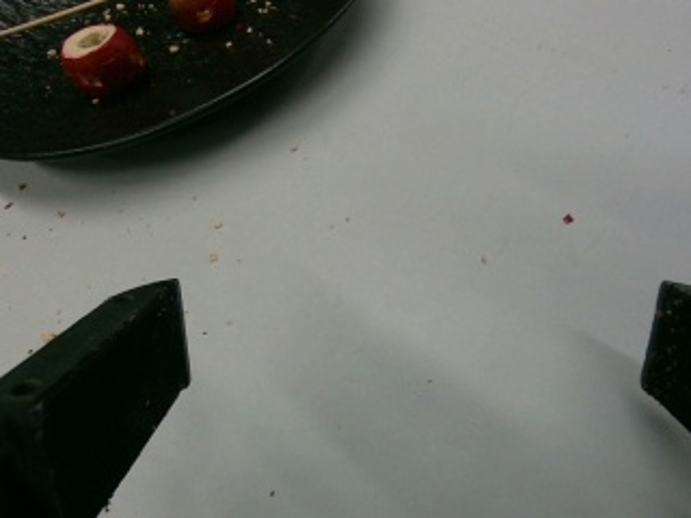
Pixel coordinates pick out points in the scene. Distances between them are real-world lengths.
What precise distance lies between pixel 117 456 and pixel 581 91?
6.45 inches

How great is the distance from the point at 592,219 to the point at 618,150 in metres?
0.028

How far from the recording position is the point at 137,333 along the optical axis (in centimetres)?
7.4

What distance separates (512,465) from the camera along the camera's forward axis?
0.097 m

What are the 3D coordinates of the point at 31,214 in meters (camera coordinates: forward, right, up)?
(0.188, -0.122, 0.017)

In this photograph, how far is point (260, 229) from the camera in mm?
154

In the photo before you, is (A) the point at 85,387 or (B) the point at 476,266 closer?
(A) the point at 85,387

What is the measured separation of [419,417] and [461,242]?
0.165 feet

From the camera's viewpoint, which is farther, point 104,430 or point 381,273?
point 381,273

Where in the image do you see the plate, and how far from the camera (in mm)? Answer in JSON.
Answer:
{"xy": [42, 119], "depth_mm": 197}

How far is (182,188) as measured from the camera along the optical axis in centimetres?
17.5

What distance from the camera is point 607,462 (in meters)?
0.093

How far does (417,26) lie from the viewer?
197 mm

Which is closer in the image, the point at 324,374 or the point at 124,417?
the point at 124,417

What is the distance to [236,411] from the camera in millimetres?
120

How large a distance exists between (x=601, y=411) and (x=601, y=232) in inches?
1.92

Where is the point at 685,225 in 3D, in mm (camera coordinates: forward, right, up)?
(117, 89, 9)

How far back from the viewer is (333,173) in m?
0.160
